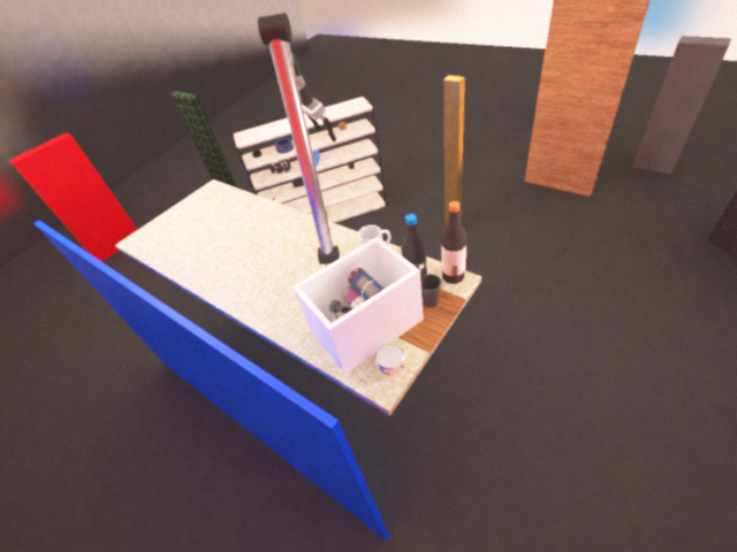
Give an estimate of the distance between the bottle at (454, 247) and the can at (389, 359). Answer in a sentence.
My estimate is 39 centimeters.
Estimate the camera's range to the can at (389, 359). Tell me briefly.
115 centimeters or so.
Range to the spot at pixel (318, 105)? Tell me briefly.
Somewhere near 132 centimeters.
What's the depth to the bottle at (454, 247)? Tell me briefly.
124 centimeters.
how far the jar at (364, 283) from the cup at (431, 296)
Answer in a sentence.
I'd say 23 centimeters.
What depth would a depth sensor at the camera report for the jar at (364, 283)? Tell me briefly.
117 centimeters or so.
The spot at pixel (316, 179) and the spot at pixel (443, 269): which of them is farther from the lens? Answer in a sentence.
The spot at pixel (443, 269) is farther.
